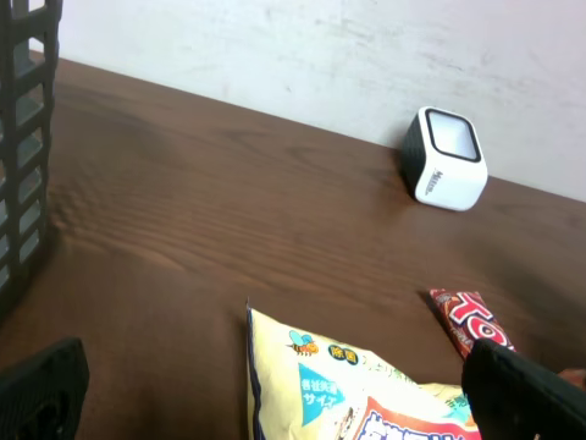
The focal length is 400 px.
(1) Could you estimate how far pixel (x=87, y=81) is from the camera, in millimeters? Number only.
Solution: 494
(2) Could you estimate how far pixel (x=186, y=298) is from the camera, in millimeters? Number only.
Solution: 284
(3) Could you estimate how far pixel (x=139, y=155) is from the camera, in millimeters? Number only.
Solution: 402
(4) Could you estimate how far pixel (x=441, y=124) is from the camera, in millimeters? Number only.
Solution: 522
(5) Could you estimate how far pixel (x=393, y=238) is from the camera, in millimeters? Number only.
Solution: 430
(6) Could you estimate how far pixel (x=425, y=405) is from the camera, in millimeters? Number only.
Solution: 233
